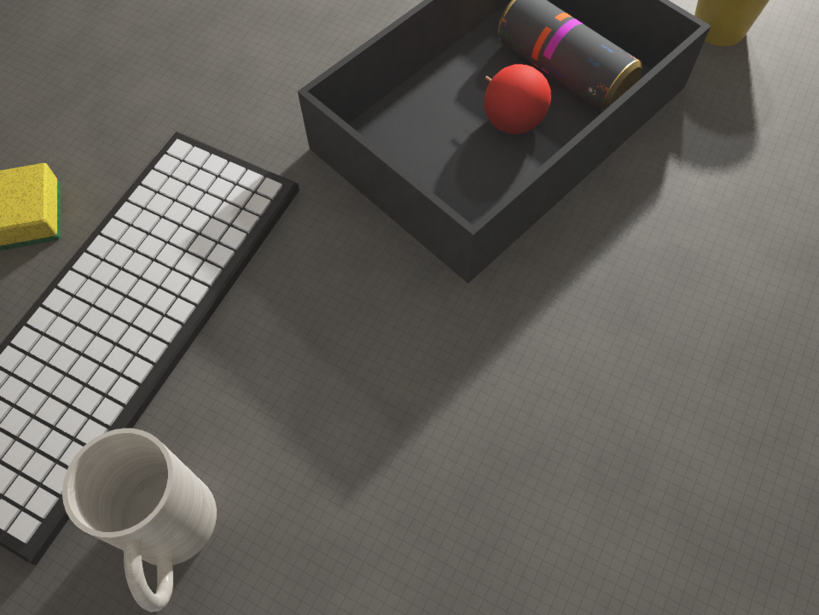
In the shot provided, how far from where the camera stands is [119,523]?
0.528 m

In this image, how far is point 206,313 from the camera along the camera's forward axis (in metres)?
0.611

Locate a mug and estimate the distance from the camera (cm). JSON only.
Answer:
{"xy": [130, 492], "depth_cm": 54.0}

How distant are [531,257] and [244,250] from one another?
0.240 meters

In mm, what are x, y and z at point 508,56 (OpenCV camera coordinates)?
(97, -244, 742)

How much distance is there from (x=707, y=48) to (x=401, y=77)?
0.304 m

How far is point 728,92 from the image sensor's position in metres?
0.721

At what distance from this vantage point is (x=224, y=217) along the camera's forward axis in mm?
646

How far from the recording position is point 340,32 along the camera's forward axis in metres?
0.765

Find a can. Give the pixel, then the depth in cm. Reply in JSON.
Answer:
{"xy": [569, 51], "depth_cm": 68.1}

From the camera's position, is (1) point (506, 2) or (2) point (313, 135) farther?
(1) point (506, 2)

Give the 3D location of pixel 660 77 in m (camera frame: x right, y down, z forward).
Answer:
(0.214, -0.196, 0.649)

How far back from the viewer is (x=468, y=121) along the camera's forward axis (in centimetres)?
70.6

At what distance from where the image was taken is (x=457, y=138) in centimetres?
69.8

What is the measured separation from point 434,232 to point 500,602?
0.281 meters

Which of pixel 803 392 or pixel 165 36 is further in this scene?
pixel 165 36

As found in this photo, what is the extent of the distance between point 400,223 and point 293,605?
0.315 m

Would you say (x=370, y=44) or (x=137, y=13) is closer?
(x=370, y=44)

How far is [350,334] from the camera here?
0.613 m
